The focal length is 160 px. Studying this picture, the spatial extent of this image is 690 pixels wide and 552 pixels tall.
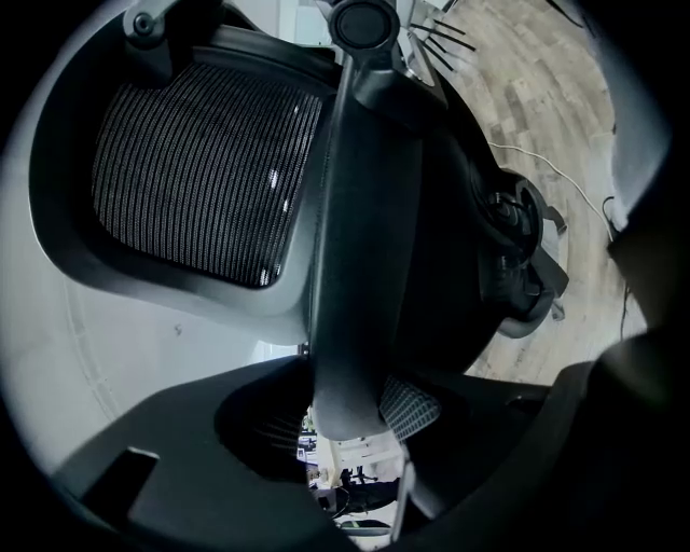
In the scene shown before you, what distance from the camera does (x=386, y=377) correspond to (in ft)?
0.29

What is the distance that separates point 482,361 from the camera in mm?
705

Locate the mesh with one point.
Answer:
(195,162)
